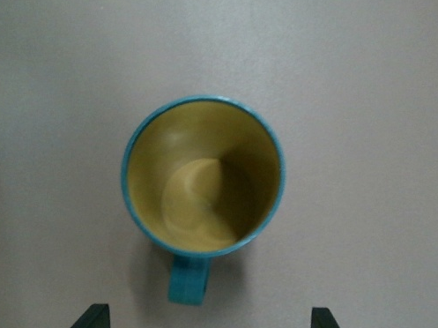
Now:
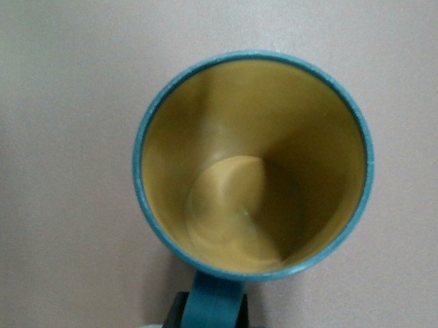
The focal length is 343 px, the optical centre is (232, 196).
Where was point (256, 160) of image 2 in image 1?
[214, 161]
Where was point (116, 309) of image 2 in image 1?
[110, 286]
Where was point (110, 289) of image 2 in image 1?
[104, 270]
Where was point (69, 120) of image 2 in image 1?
[57, 132]
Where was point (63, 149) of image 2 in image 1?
[55, 158]
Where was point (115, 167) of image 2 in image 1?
[101, 171]
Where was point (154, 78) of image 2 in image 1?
[128, 94]
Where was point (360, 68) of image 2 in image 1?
[299, 81]
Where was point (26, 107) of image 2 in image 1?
[19, 122]
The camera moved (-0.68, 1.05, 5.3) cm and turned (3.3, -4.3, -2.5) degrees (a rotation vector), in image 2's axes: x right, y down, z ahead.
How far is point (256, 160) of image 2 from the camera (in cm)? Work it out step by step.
Match in image 1: (214, 161)
Lens distortion: small
Without the rotation = (214, 161) rotated by (-3.3, 4.3, 2.5) degrees = (241, 181)
Shift in y = 181 − 160 = 21 px
Pixels from centre = 181 − 196 = -15 px
Depth = (focal length × move down − pixels from centre × move ahead) / shift = (343 × 1.05 − (-15) × 5.3) / 21 = (360.15 − (-79.5)) / 21 = 439.65 / 21 = 20.9 cm
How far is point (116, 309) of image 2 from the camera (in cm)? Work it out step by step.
Match in image 1: (110, 286)
Lens distortion: small
Without the rotation = (110, 286) rotated by (-3.3, 4.3, 2.5) degrees = (132, 300)
Shift in x = 132 − 116 = 16 px
Pixels from centre = 132 − 232 = -100 px
Depth = (focal length × move right − pixels from centre × move ahead) / shift = (343 × (-0.68) − (-100) × 5.3) / 16 = (-233.24 − (-530)) / 16 = 296.76 / 16 = 18.5 cm
